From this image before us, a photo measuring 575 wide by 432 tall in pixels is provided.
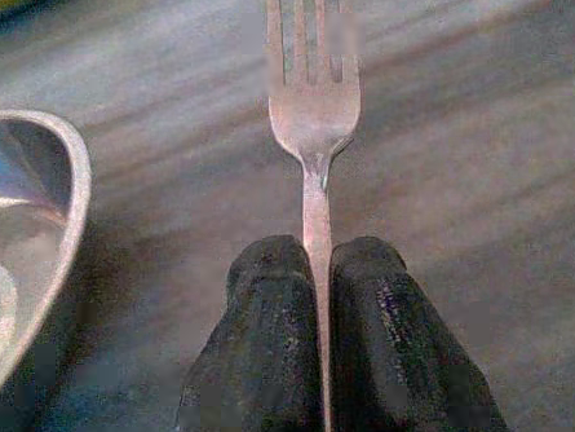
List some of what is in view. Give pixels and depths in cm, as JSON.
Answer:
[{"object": "slim silver metal fork", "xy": [312, 86], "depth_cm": 14.7}]

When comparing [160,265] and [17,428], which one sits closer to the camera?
[17,428]

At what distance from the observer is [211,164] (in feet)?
0.549

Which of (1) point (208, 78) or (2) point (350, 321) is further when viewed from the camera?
(1) point (208, 78)

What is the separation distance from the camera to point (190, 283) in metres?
0.137

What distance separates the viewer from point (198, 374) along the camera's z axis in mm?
64

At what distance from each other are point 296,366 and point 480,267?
0.066m

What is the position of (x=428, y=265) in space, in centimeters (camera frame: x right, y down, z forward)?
(3.1, 1.1, 11.8)

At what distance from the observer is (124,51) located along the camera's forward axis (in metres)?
0.251

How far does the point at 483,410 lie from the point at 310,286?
0.030 metres

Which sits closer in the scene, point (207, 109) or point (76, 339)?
point (76, 339)

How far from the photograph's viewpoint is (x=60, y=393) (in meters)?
0.127

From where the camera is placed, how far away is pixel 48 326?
120mm

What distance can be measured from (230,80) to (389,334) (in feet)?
0.493

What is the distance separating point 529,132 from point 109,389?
4.78 inches

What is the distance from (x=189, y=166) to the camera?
17.1 centimetres

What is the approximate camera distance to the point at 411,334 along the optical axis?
2.65 inches

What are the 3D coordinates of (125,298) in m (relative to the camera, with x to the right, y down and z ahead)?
(-0.044, 0.022, 0.141)
